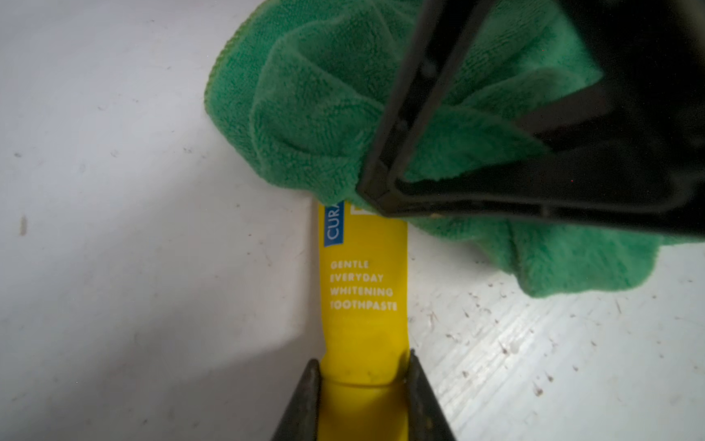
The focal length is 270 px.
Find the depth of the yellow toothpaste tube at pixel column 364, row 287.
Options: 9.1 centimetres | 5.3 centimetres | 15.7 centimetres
9.1 centimetres

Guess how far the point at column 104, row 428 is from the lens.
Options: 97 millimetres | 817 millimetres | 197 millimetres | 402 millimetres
97 millimetres

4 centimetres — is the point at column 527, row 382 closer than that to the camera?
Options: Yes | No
No

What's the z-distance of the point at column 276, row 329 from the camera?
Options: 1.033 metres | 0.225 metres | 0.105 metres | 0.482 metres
0.105 metres

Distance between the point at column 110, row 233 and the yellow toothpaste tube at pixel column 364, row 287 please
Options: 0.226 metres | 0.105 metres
0.105 metres

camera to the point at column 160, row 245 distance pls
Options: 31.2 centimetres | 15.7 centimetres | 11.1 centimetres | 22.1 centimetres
11.1 centimetres

